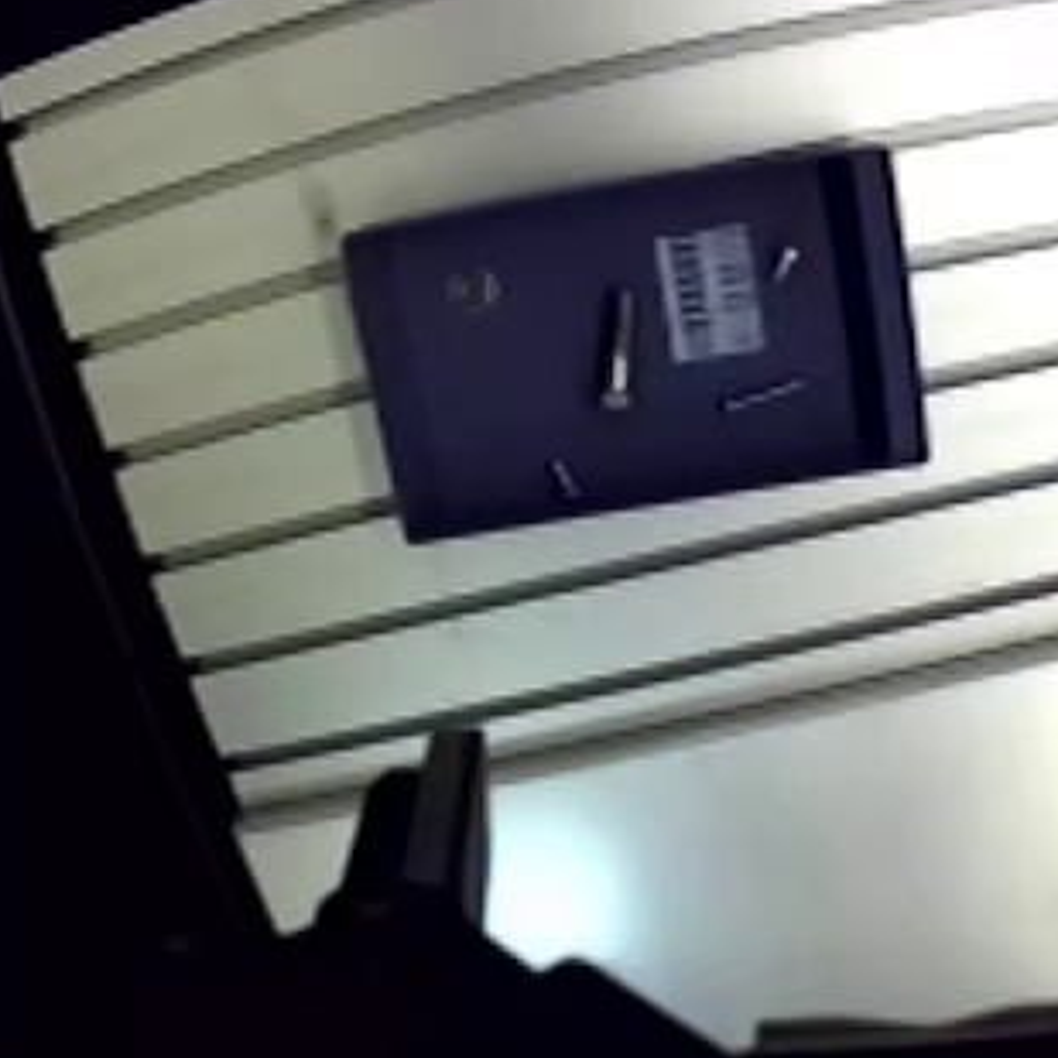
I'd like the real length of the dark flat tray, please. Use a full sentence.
The physical length of the dark flat tray comes to roughly 20.9 cm.
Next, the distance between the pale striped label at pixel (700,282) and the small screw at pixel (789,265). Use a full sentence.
The segment joining the pale striped label and the small screw has a length of 3.6 cm.
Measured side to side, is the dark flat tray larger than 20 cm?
No.
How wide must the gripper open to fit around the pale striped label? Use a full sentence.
The width of the pale striped label is 3.8 cm.
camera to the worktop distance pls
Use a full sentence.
The worktop sits 55.4 cm from the camera.
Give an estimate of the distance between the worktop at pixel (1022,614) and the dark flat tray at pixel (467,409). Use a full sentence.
Between the worktop and the dark flat tray, the distance is 25.5 cm.
